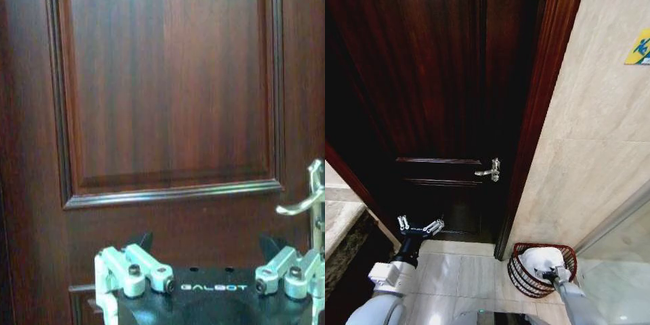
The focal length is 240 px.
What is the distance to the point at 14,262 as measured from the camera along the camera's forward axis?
0.513m

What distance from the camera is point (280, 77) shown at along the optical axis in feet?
1.444

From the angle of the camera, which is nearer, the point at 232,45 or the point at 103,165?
the point at 232,45

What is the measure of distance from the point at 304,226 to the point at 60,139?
497 mm

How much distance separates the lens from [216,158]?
0.464 metres

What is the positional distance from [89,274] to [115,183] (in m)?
0.148

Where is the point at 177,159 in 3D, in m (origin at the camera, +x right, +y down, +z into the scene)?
(0.030, -0.005, 0.473)

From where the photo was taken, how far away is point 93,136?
0.488 metres

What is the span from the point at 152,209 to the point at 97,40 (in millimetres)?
266

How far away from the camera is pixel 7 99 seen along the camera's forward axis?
495 millimetres

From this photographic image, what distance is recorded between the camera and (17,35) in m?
0.488

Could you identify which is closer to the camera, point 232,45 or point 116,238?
point 232,45

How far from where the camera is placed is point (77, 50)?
1.580 ft

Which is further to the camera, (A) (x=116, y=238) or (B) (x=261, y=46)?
(A) (x=116, y=238)

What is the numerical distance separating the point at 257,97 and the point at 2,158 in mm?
497

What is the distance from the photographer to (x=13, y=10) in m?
0.486

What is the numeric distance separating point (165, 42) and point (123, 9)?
3.61 inches

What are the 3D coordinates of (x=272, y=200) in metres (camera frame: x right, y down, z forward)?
(0.218, 0.057, 0.453)

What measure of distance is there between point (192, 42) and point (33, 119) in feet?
1.065

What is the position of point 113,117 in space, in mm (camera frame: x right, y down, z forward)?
(-93, -66, 482)

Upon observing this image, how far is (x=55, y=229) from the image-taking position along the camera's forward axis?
504 mm
